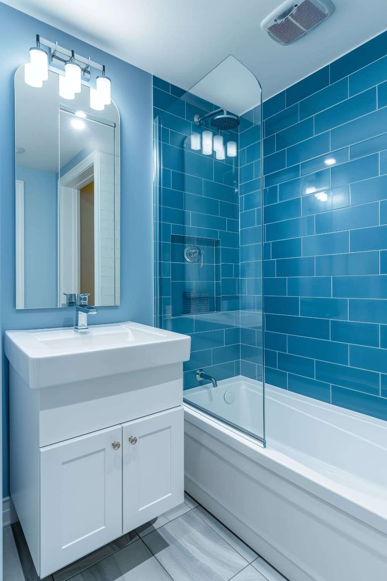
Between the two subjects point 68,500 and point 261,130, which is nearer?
point 68,500

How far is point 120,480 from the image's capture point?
4.19 feet

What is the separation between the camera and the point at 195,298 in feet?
6.28

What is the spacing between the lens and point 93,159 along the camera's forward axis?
6.10ft

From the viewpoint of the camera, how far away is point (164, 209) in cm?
210

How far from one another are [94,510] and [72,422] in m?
0.35

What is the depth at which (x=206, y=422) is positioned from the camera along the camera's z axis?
5.51ft

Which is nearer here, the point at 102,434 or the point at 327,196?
the point at 102,434

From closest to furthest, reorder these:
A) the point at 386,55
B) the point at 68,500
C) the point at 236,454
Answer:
the point at 68,500 → the point at 236,454 → the point at 386,55

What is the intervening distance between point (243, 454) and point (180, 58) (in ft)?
7.32

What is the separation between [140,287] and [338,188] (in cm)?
140

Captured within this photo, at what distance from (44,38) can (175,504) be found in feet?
7.70

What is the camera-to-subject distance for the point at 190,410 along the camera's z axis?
1848 millimetres

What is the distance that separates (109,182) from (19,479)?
157 cm

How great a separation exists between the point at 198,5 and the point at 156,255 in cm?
132

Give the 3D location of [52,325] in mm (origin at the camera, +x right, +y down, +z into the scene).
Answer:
(-757, 186, 1743)

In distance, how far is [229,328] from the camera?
1794mm

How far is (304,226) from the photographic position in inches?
88.2

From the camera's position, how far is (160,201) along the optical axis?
212 centimetres

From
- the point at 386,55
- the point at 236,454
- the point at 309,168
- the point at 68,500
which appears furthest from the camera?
the point at 309,168

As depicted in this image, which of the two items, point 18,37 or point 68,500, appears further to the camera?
point 18,37

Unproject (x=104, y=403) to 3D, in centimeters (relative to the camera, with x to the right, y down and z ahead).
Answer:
(-34, 44, 125)

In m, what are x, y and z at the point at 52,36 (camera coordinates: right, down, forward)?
(-0.75, -1.34, 1.72)
